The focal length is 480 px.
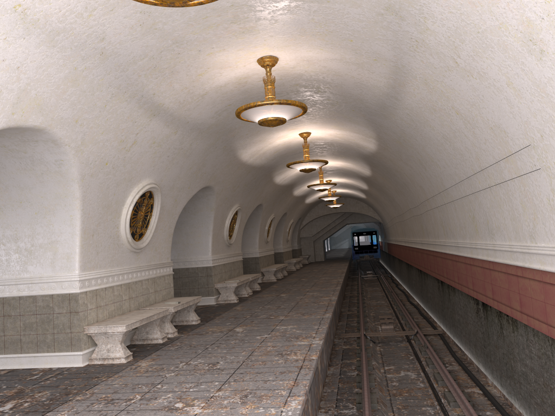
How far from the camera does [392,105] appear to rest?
7502 millimetres

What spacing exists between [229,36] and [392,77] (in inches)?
86.1

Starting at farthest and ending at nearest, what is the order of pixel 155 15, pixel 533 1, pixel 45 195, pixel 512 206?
pixel 45 195, pixel 512 206, pixel 155 15, pixel 533 1

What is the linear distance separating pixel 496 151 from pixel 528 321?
78.0 inches

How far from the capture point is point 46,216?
649 centimetres

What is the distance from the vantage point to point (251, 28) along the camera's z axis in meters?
5.72

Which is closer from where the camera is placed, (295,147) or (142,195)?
(142,195)

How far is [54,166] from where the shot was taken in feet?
19.7

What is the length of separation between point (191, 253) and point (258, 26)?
784 cm

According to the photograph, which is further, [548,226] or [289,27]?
[289,27]

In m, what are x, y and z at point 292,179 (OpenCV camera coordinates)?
(0.55, -1.05, 17.73)

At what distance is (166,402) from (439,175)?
616 cm

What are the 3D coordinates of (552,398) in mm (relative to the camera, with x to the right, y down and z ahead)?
(2995, 2079, 5244)

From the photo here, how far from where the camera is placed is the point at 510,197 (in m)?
5.53

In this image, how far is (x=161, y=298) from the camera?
9101mm

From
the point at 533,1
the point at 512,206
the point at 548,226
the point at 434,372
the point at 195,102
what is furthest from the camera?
the point at 434,372

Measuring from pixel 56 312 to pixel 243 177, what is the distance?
7091 mm

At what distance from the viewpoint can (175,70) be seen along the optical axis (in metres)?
6.20

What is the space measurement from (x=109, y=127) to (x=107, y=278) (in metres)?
2.35

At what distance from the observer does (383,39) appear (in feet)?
17.6

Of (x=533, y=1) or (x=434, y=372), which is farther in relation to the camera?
(x=434, y=372)

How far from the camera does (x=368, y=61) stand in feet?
20.4

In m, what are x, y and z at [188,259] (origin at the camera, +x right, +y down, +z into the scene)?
(-2.30, 1.33, 12.48)
